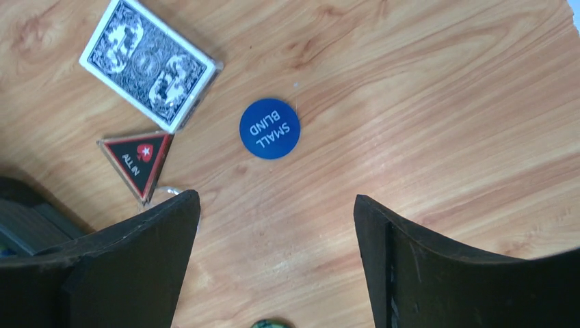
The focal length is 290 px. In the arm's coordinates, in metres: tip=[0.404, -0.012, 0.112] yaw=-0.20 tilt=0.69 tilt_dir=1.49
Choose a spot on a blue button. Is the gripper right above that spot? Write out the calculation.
Blue button: at (269, 122)
Going straight down, the gripper lands at: (293, 162)
Gap right in the image: about -0.018 m
Gap up in the image: about 0.033 m
Image right, in the arm's axes = (cos(yaw), sin(yaw)) = (cos(-0.20), sin(-0.20)) = (0.980, -0.199)
Image up, in the arm's axes = (-sin(yaw), cos(yaw)) = (0.199, 0.980)
Move = gap right * image right + gap up * image up = -0.018 * (0.980, -0.199) + 0.033 * (0.199, 0.980) = (-0.011, 0.036) m
New position = tip + move = (0.404, -0.012) + (-0.011, 0.036) = (0.393, 0.024) m
Distance to move = sqrt((-0.011)^2 + 0.036^2) = 0.038 m
Lined up (within 0.02 m)? 0.038 >= 0.02, so no
